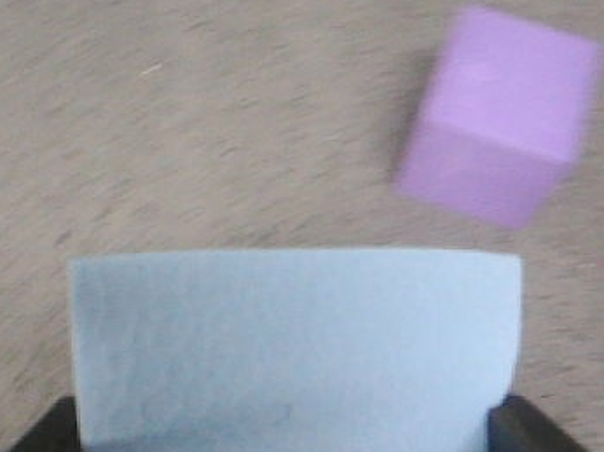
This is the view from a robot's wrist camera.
Range to the surface at (313,46) in centimetres? Digits only. 41.4
camera to the surface at (510,157) distance pls
(Unit: centimetres) Digits only. 33.3
What's the depth to the surface at (234,302) in centimetres? Digits only. 9.6
How far from the camera would you say the surface at (547,273) is in centimetres? Digits only. 37.4
Camera-to-surface at (594,407) range in centimetres? Digits only. 35.0
Guess how far the surface at (248,114) is from the lens. (Unit: centimetres) Digits only. 39.5
